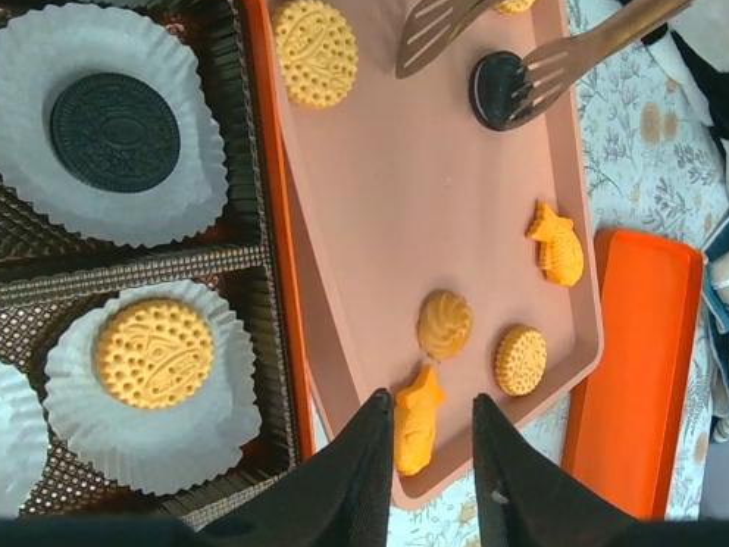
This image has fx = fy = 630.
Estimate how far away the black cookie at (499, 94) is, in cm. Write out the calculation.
Real span ≈ 4.8 cm
Opposite edges: (499, 50), (499, 130)
Apparent span = 130 − 50 = 80 px
Depth = focal length × real span / apparent span = 630 × 4.8 / 80 = 37.8 cm
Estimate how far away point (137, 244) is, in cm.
24.6
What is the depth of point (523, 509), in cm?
8.0
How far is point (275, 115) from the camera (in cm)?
24.7
